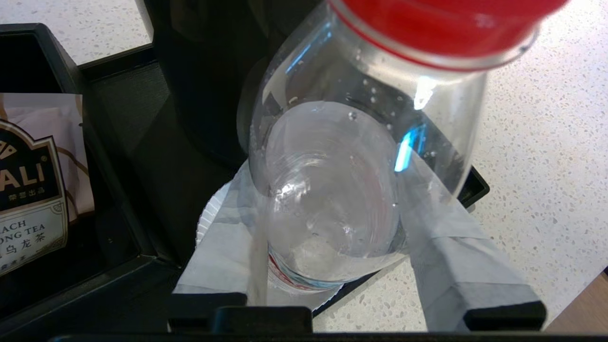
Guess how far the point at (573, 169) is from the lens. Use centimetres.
30.8 cm or so.

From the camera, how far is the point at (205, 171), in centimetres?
Approximately 24.1 cm.

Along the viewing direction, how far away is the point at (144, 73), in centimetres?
It's about 26.3 cm away.

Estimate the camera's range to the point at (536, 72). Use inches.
13.9 in, roughly.

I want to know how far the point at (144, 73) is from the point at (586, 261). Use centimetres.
Just about 41.9 cm.

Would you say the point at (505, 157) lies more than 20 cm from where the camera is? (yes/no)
Yes.

